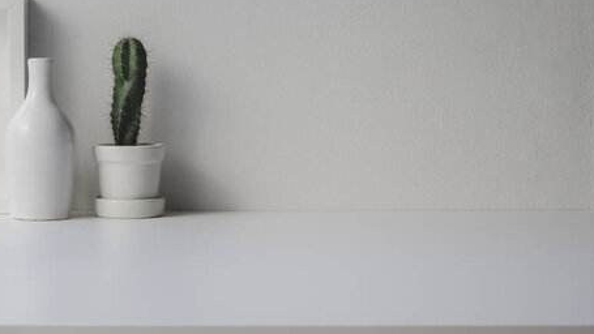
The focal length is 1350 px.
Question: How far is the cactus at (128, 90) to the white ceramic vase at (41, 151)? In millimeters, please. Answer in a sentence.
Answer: From the cactus at (128, 90) to the white ceramic vase at (41, 151) it is 138 mm.

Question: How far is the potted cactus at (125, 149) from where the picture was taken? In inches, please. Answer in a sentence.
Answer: Measured from the camera, the potted cactus at (125, 149) is 68.7 in away.

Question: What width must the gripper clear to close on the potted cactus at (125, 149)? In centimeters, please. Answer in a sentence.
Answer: The potted cactus at (125, 149) is approximately 9.0 cm in width.

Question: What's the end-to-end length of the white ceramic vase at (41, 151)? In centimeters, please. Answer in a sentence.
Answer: At full length, the white ceramic vase at (41, 151) measures close to 20.7 cm.

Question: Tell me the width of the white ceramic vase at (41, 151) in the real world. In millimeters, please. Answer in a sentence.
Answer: The width across the white ceramic vase at (41, 151) works out to 82 mm.

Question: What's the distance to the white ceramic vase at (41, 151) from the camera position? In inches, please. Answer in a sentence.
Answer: The z-distance from the camera to the white ceramic vase at (41, 151) is 67.7 in.

